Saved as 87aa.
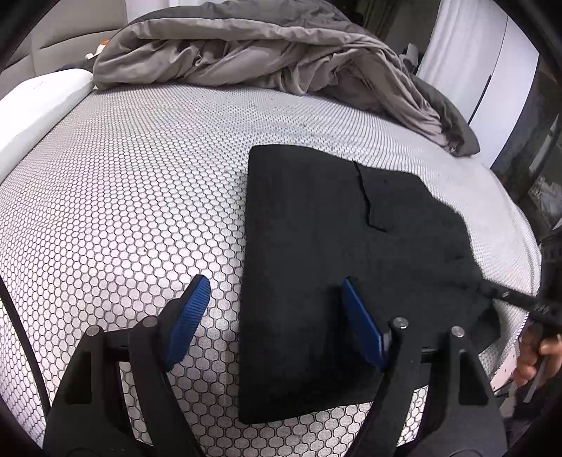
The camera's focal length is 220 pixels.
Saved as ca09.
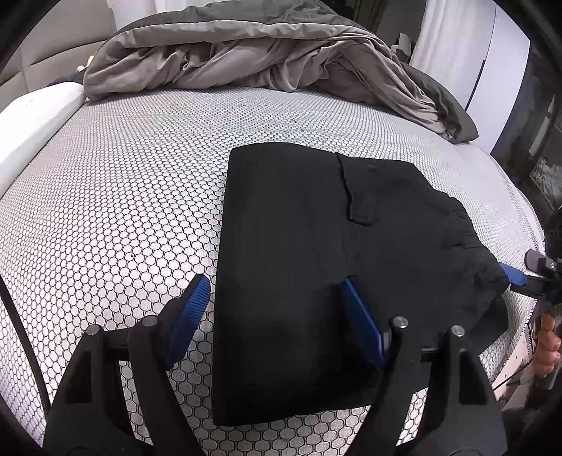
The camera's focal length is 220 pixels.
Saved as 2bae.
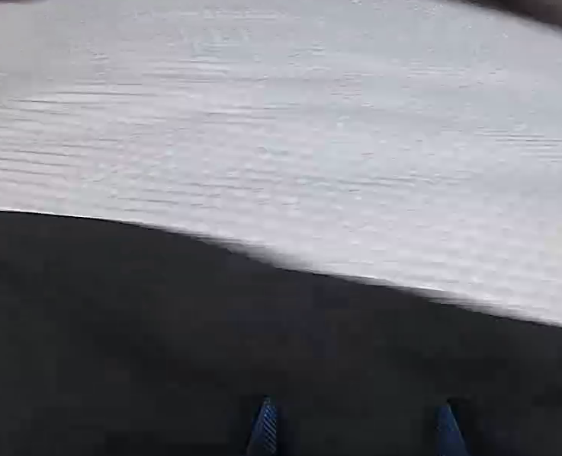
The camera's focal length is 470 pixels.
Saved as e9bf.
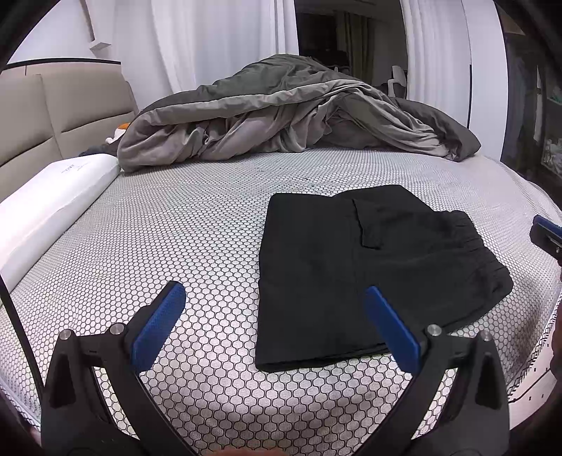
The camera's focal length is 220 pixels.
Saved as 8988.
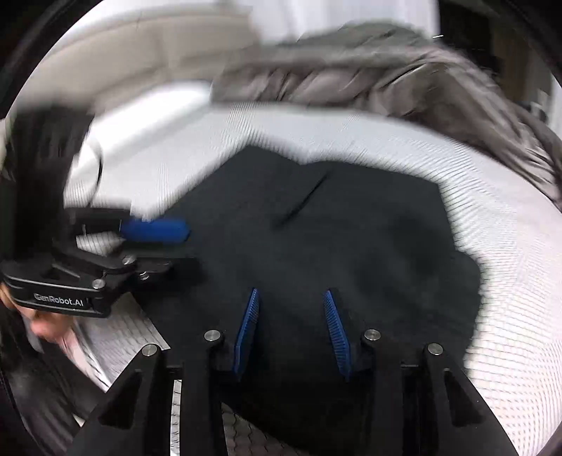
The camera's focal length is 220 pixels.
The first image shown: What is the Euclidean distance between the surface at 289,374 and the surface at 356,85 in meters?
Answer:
0.742 m.
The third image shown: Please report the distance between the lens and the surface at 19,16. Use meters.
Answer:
0.438 m.
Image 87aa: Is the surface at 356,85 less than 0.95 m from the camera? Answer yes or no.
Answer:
Yes.
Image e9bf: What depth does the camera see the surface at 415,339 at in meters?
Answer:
0.064 m.
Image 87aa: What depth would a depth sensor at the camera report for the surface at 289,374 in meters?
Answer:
0.106 m.
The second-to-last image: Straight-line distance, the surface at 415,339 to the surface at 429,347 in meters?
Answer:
0.007 m.
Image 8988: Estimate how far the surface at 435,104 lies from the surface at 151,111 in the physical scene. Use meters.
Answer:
0.874 m.
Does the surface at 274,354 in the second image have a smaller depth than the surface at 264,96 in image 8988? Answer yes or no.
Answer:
Yes.
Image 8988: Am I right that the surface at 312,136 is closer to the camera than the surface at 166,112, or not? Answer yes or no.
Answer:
Yes.
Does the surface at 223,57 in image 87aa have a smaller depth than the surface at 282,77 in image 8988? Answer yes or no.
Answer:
Yes.
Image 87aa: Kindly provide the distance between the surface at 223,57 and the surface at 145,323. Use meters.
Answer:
0.559 m.
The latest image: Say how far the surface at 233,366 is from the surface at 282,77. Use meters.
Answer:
0.672 m.
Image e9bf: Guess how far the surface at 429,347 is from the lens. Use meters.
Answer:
0.059 m.
